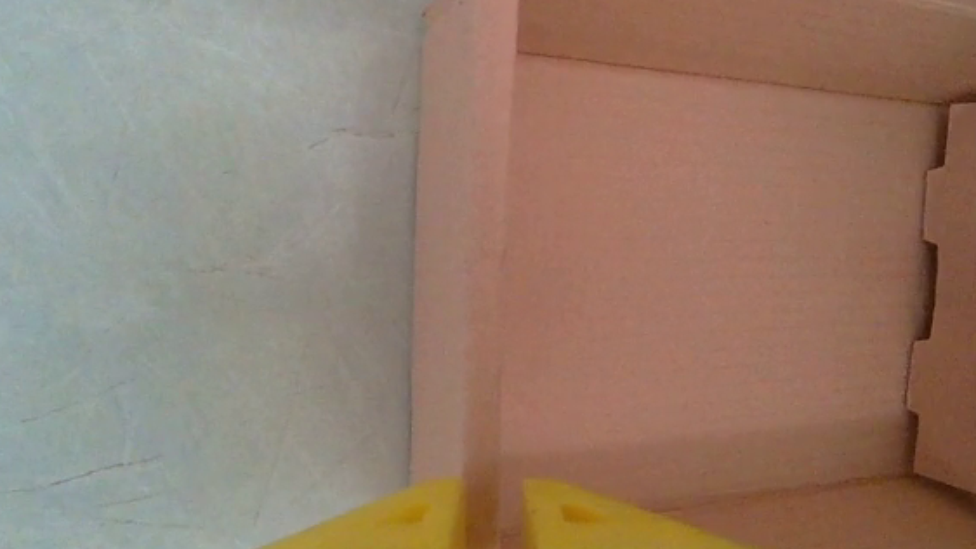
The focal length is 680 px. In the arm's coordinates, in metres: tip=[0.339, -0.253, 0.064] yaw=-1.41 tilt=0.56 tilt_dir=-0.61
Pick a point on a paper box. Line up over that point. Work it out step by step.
Paper box: at (709, 271)
Where the gripper would land: (416, 438)
Error right in the picture ≈ 0.067 m
Error up in the picture ≈ 0.028 m
Picture right, in the arm's axes = (cos(yaw), sin(yaw)) = (cos(-1.41), sin(-1.41)) = (0.160, -0.987)
Picture up, in the arm's axes = (-sin(yaw), cos(yaw)) = (0.987, 0.160)
Move = error right × picture right + error up × picture up = 0.067 × (0.160, -0.987) + 0.028 × (0.987, 0.160) = (0.038, -0.062) m
New position = tip + move = (0.339, -0.253) + (0.038, -0.062) = (0.377, -0.315) m
Distance to move = √(0.038² + (-0.062)²) = 0.073 m
Lined up already (within 0.02 m)? 0.073 ≥ 0.02, so no
